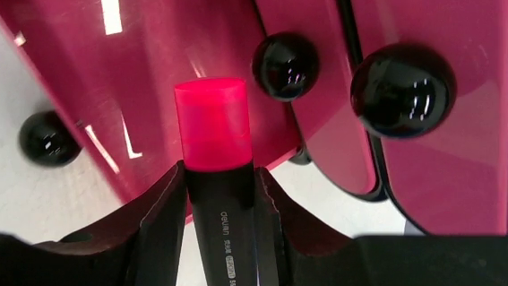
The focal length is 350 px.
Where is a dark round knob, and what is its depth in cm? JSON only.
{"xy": [403, 84], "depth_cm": 9.8}
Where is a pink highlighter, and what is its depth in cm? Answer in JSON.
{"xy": [210, 104], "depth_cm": 12.2}
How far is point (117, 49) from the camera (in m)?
0.20
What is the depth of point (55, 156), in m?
0.17
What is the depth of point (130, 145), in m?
0.22
